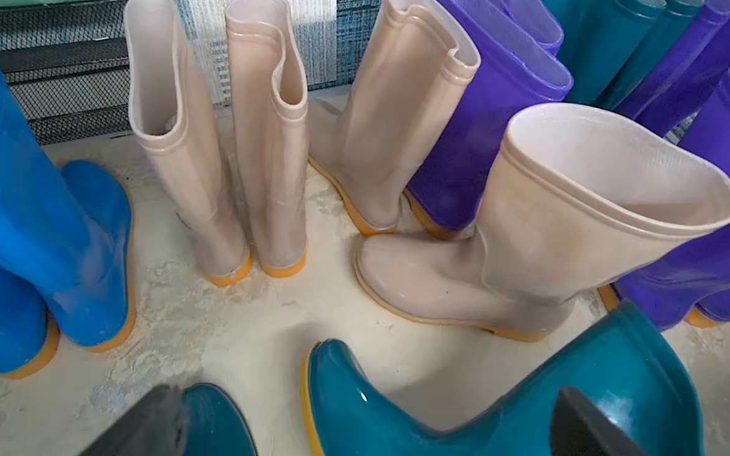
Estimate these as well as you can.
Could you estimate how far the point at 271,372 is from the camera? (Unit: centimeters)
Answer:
47 cm.
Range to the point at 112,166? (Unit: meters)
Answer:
0.58 m.
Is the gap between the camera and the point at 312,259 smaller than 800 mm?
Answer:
Yes.
